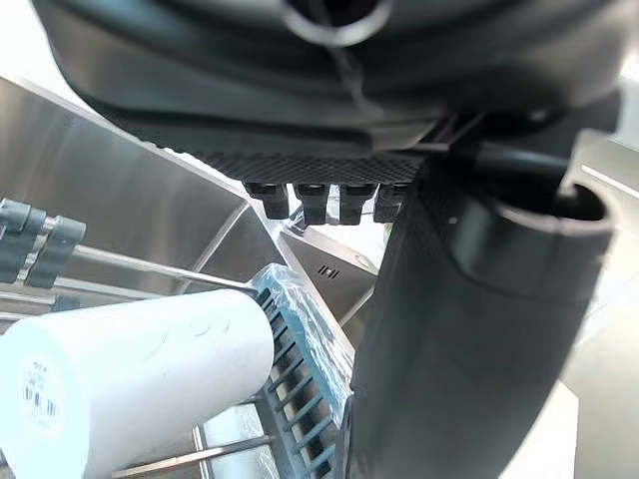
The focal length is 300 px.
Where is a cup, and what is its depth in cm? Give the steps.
Pixel: (129, 373)
Opposite edges: (124, 304), (144, 456)
Apparent size = √((144 - 124)² + (456 - 304)²) = 153 px
Physical size ≈ 6.7 cm
Distance = focal length × physical size / apparent size = 300 × 6.7 / 153 = 13.1 cm
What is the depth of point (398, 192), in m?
0.095
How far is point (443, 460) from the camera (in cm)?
6.2
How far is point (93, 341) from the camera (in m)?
0.119
